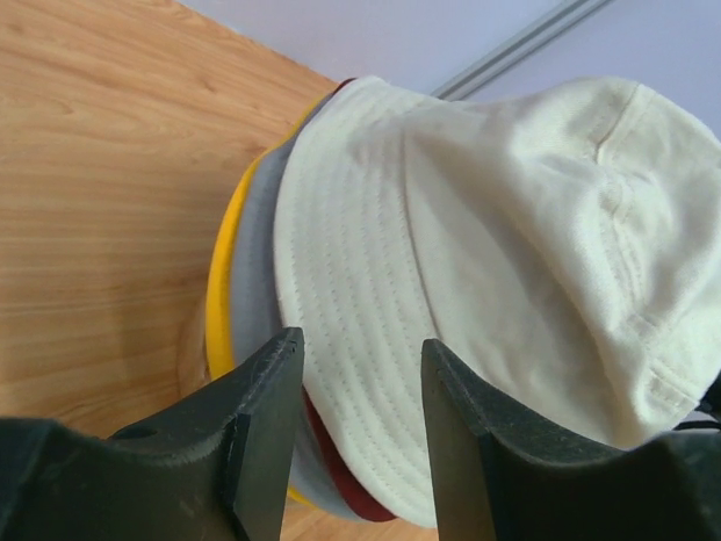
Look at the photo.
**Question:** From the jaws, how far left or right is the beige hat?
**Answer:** 5.2 cm to the right.

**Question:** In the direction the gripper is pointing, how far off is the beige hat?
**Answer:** 3.9 cm.

